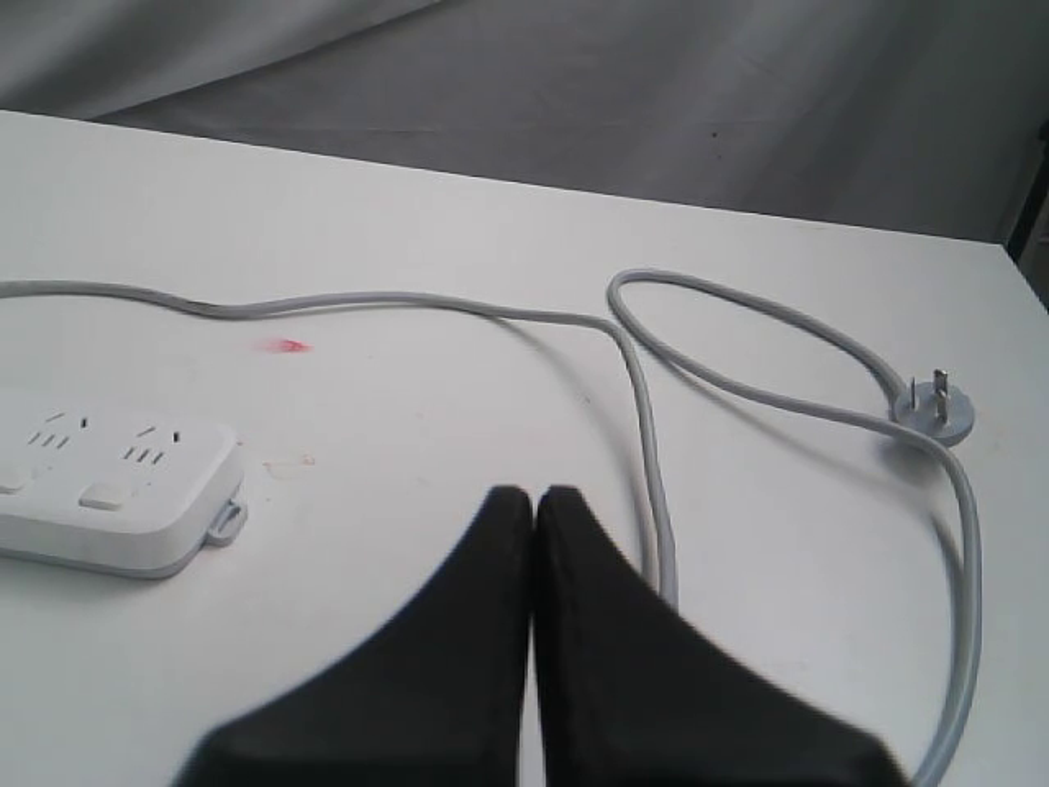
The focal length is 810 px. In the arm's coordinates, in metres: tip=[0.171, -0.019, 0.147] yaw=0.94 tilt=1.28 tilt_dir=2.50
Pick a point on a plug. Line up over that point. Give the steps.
Plug: pixel (940, 404)
Spot straight below the gripper: below the picture
Error right in the picture: about 0.226 m
Error up in the picture: about 0.245 m
Picture right, in the arm's axes = (cos(yaw), sin(yaw)) = (cos(0.94), sin(0.94)) = (0.590, 0.808)
Picture up, in the arm's axes = (-sin(yaw), cos(yaw)) = (-0.808, 0.590)
Move = error right * picture right + error up * picture up = 0.226 * (0.590, 0.808) + 0.245 * (-0.808, 0.590) = (-0.065, 0.327) m
New position = tip + move = (0.171, -0.019) + (-0.065, 0.327) = (0.106, 0.308) m
Length of the move = sqrt((-0.065)^2 + 0.327^2) = 0.333 m
Lined up before the move (within 0.02 m)? 0.333 >= 0.02, so no
